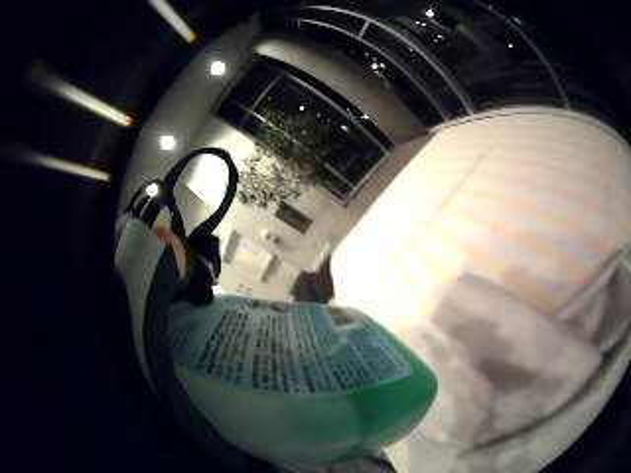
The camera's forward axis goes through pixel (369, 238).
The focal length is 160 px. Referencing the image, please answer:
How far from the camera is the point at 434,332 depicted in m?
0.18

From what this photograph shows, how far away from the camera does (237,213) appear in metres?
1.35

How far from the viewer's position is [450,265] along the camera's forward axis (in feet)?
0.77

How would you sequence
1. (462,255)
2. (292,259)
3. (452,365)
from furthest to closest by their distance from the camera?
(292,259)
(462,255)
(452,365)

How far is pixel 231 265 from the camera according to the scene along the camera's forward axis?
1439 millimetres

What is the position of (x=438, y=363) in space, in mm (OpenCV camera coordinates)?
(85, 155, 148)

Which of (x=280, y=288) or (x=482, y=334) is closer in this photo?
(x=482, y=334)

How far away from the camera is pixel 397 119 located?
1.37 meters

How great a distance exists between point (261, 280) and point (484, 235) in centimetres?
209.2

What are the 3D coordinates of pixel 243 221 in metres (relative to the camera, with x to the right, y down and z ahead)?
(-1.368, -0.182, 1.394)

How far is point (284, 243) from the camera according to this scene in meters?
1.60

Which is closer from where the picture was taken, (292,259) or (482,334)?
(482,334)

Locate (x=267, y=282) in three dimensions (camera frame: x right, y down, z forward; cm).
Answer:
(-122.5, 53.0, 163.1)

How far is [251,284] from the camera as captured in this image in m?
1.58

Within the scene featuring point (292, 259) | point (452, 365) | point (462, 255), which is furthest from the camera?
point (292, 259)

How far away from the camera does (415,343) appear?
0.19m

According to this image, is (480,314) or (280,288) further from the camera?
(280,288)

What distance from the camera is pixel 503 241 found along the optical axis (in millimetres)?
178

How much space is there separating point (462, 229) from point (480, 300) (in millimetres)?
137

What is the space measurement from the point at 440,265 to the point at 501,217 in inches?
5.13

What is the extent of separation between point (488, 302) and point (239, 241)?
81.12 inches

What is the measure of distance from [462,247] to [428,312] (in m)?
0.12

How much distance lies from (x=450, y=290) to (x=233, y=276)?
2.22m
